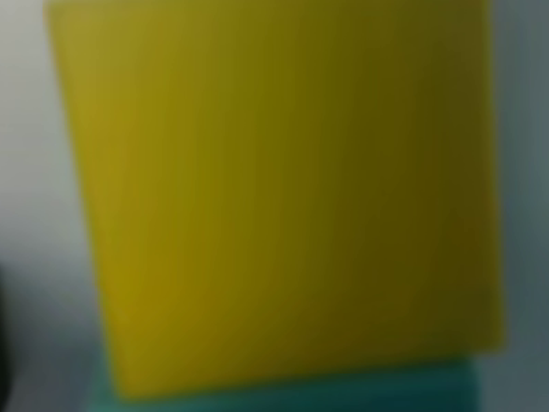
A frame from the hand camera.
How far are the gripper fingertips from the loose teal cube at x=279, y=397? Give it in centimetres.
approximately 3.3 centimetres
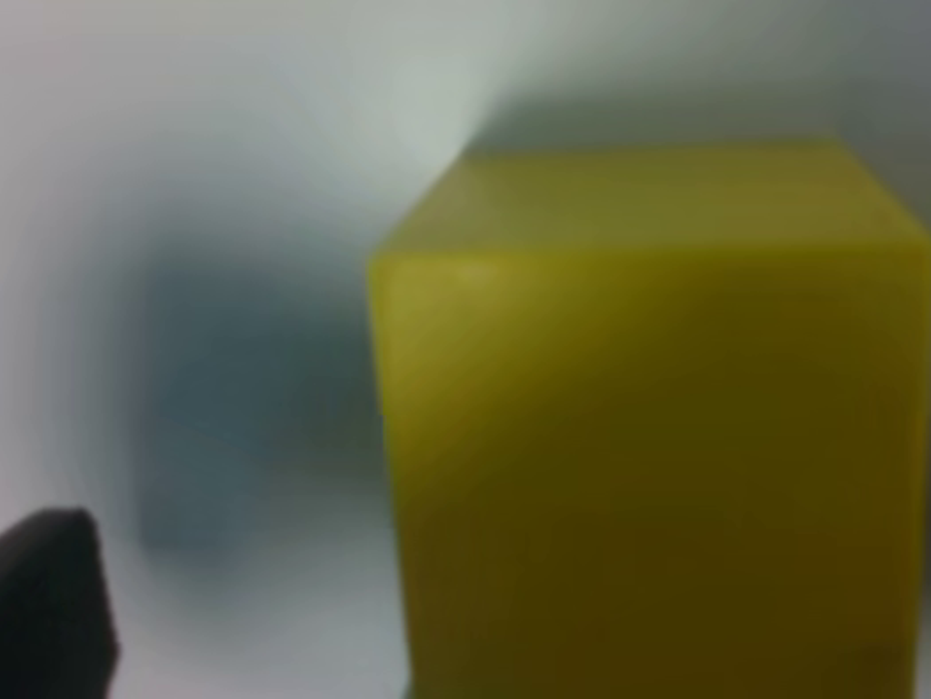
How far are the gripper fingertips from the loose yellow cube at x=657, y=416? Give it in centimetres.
approximately 3.5 centimetres
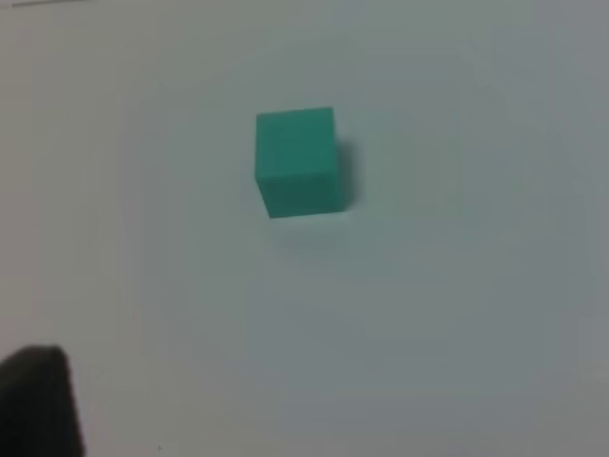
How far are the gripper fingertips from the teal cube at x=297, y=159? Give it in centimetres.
approximately 27.5 centimetres
